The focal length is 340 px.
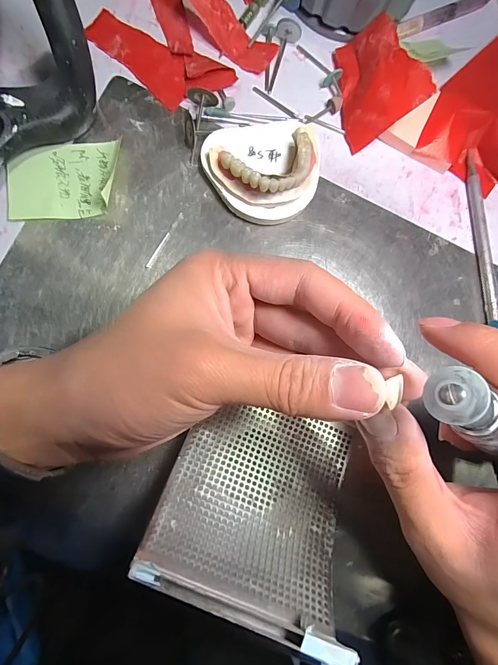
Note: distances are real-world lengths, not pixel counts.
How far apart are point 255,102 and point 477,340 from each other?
22.2 centimetres

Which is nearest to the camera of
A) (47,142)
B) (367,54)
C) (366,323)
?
(366,323)

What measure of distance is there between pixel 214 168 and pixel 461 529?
0.730 feet

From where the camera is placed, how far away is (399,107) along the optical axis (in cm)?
22.1

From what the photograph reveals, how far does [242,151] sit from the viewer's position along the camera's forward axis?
226 millimetres

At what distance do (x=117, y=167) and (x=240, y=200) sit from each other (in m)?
0.086

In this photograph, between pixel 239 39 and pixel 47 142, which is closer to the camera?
pixel 47 142

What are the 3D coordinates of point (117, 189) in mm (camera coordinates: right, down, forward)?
(-86, -94, 225)

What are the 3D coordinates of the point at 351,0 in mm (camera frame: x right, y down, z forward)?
(70, -227, 233)

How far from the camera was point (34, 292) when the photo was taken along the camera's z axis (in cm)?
21.1

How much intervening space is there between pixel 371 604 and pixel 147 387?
0.215m

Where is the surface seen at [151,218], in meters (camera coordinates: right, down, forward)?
(-0.065, -0.075, 0.225)

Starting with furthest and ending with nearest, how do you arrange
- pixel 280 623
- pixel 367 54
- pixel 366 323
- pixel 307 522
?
pixel 367 54
pixel 307 522
pixel 280 623
pixel 366 323

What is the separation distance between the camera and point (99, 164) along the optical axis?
0.224 meters

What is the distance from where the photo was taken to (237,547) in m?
0.169

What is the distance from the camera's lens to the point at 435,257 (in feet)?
0.804

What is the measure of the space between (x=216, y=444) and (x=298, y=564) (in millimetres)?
74

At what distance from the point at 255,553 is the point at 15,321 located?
0.191m

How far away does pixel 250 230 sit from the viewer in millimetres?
232

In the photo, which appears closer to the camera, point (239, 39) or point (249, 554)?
point (249, 554)

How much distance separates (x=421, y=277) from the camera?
24.1cm

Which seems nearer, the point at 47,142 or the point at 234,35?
the point at 47,142

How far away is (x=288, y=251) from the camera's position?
0.766 feet
